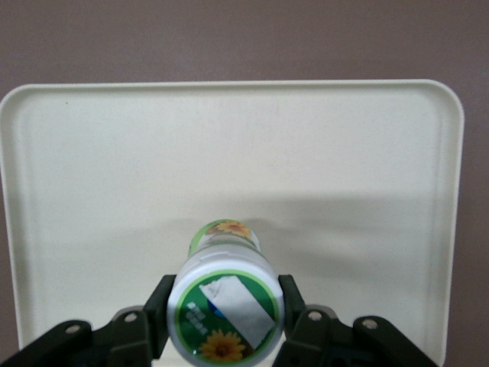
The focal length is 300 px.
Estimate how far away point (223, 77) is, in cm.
24.9
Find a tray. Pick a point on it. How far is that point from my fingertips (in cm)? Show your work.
Where the fingertips would meet: at (229, 285), depth ≈ 15.5 cm
Tray: at (338, 170), depth ≈ 25.4 cm
Ahead = object depth - fingertip depth = 25.4 - 15.5 = 9.9 cm
Right of the fingertips ≈ 8.8 cm
Down from the fingertips ≈ -6.5 cm
Straight-line distance = sqrt(ahead^2 + right^2 + down^2) = sqrt(9.9^2 + 8.8^2 + (-6.5)^2) = 14.8 cm
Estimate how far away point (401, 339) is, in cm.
9.1
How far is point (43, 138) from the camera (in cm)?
25.8
